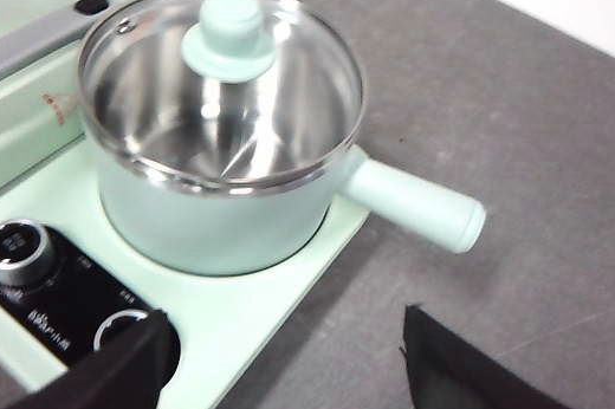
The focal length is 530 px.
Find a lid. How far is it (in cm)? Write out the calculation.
Pixel: (193, 57)
Edges: (81, 88), (361, 88)
Size in pixels = 361 - 81 = 280 px
Physical size ≈ 15.2 cm
Depth = focal length · physical size / size in pixels = 530 · 15.2 / 280 = 28.8 cm
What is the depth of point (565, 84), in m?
0.570
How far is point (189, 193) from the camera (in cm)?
25.4
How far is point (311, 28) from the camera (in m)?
0.317
